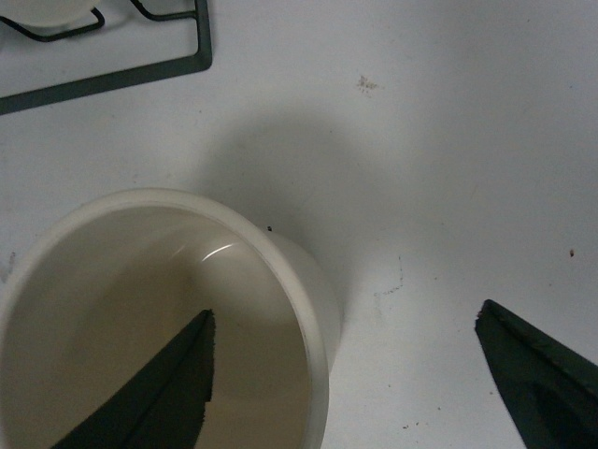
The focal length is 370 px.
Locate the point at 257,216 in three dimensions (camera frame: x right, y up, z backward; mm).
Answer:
(-22, 6, -192)

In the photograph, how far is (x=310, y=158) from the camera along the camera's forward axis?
0.19 m

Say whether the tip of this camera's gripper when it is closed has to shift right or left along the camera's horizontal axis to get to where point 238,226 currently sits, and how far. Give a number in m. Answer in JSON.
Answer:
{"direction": "left", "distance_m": 0.024}

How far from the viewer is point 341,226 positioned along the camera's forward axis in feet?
0.60

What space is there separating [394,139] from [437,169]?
0.083ft

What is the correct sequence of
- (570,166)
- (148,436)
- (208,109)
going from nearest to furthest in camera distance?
(148,436)
(570,166)
(208,109)

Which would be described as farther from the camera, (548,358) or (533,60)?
(533,60)

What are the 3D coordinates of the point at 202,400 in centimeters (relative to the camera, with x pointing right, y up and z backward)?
(-2.4, -4.2, -9.0)

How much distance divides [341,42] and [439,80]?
0.178ft

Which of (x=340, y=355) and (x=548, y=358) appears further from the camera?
(x=340, y=355)

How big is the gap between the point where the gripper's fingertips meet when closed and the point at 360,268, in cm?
8.2

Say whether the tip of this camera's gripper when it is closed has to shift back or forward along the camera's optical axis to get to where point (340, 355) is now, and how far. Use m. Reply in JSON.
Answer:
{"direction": "forward", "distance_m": 0.077}

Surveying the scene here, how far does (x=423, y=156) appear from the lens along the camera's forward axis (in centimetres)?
18.0

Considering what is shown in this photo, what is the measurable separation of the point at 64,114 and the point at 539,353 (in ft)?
0.84

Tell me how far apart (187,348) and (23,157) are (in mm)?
211

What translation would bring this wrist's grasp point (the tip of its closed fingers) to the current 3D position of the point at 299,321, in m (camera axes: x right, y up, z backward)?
(-0.008, 0.000, 0.008)

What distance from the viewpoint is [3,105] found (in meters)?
0.23

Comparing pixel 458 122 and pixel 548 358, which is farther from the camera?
pixel 458 122

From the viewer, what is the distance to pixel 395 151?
0.599ft

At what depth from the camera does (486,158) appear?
17.4cm

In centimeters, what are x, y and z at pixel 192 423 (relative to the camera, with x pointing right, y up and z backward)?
(-2.4, -4.4, -8.4)

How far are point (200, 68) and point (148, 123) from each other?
0.138 ft

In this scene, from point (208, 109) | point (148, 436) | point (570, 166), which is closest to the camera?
point (148, 436)

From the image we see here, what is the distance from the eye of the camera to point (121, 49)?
0.689 feet

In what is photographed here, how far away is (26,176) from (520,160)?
27.1 cm

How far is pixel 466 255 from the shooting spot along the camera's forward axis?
0.17 meters

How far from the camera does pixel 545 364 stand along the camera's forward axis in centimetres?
7.4
